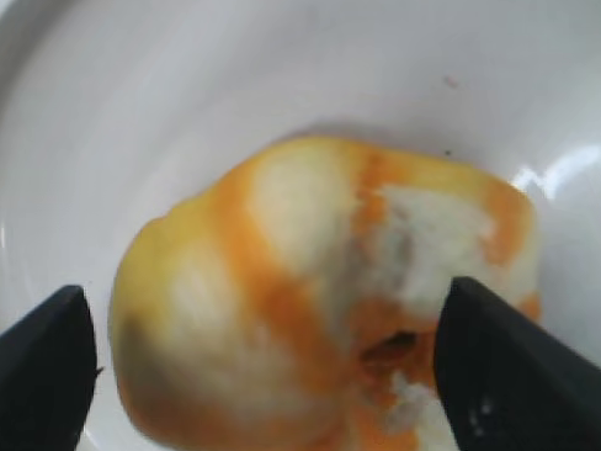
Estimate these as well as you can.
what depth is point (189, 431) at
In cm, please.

11.6 cm

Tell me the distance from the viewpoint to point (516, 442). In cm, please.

9.2 cm

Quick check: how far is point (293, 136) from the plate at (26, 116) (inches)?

2.7 in

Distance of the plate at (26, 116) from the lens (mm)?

149 mm

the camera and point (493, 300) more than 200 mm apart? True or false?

false

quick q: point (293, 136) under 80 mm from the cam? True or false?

false

